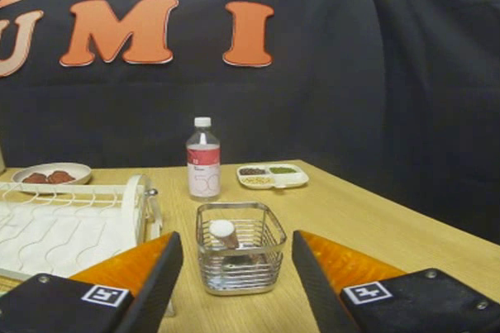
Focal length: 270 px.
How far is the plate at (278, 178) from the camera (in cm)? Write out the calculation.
Real size: about 16.6 cm
Edges: (237, 176), (307, 176)
Size in the image = 307 - 237 = 70 px
Distance from the camera = focal length * real size / size in the image = 270 * 16.6 / 70 = 64.0 cm
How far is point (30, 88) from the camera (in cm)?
66.3
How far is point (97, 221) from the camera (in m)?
0.35
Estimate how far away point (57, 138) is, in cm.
71.2
